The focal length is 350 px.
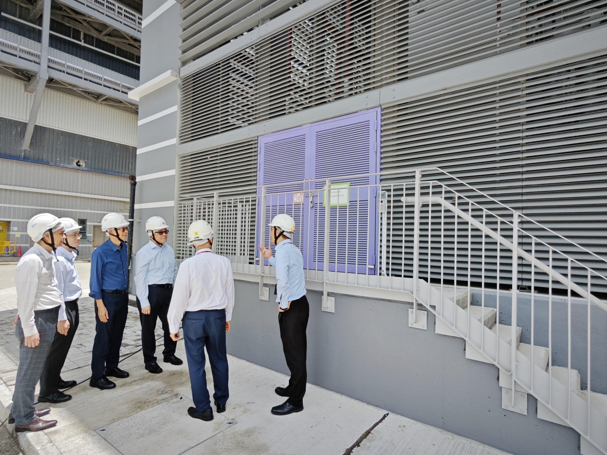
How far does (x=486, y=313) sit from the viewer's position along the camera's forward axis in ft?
11.7

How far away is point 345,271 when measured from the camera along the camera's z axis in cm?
415

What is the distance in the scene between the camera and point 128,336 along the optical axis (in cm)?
652

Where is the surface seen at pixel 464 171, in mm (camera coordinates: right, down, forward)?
(2047, -707, 4444)

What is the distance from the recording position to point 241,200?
24.6ft

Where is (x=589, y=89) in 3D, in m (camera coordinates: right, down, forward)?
(3.10, -1.50, 3.81)

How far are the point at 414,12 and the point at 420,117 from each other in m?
1.55

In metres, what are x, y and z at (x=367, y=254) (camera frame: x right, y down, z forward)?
(0.81, 0.34, 4.39)

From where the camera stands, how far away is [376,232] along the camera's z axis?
5.01 meters

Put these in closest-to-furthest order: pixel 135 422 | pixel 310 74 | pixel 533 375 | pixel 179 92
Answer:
pixel 533 375
pixel 135 422
pixel 310 74
pixel 179 92

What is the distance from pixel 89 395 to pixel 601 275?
522 cm

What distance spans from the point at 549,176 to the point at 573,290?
1.25 metres

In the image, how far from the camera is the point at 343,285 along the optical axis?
410 cm

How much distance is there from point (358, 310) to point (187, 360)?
6.52 ft

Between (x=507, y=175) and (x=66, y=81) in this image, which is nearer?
(x=507, y=175)

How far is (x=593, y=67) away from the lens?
12.2 feet

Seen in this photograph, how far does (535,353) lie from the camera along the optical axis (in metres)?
3.26

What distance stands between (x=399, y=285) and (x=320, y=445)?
5.52 feet

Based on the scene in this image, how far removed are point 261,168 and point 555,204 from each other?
479 centimetres

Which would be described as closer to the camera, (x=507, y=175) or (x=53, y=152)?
(x=507, y=175)

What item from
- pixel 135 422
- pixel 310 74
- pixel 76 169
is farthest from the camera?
pixel 76 169

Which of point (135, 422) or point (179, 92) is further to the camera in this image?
point (179, 92)

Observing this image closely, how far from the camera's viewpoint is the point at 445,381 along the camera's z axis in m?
3.35
